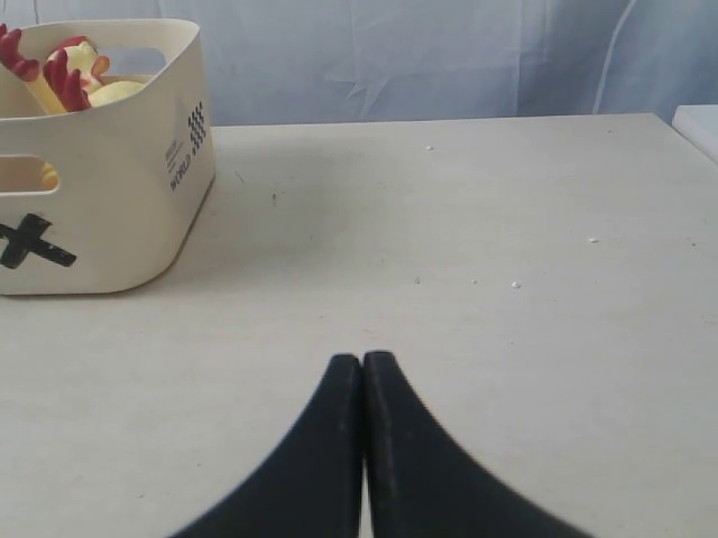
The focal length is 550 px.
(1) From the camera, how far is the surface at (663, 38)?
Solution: approx. 73.4 centimetres
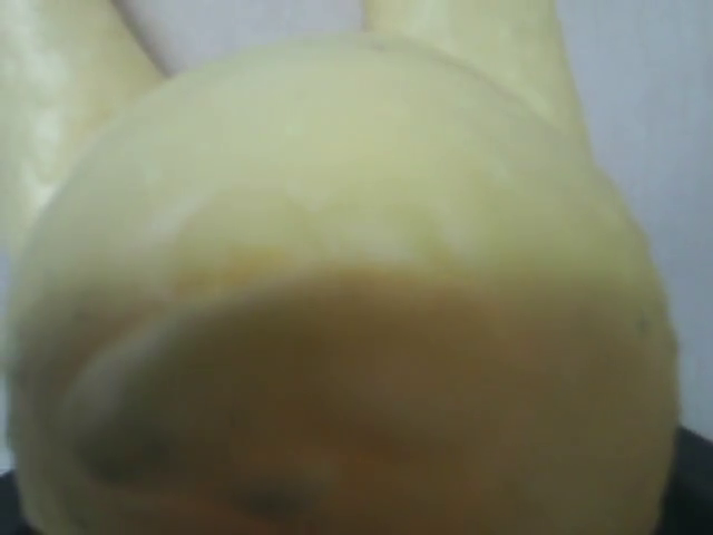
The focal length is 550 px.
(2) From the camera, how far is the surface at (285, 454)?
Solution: approx. 5.7 centimetres
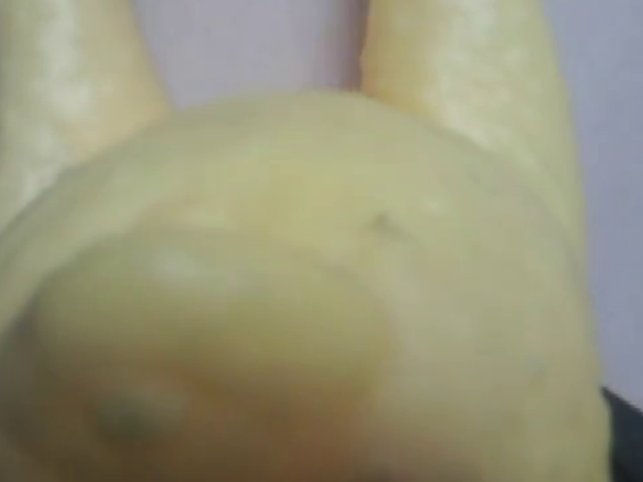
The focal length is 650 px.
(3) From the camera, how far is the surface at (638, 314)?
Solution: approx. 15.4 centimetres
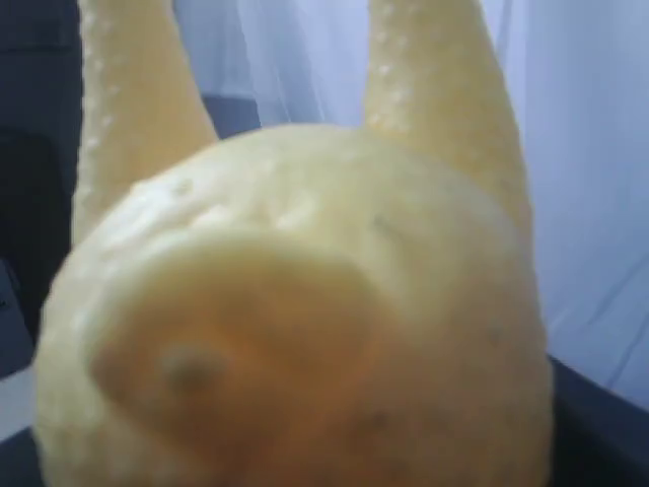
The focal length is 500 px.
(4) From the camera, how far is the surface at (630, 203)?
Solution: approx. 39.7 centimetres
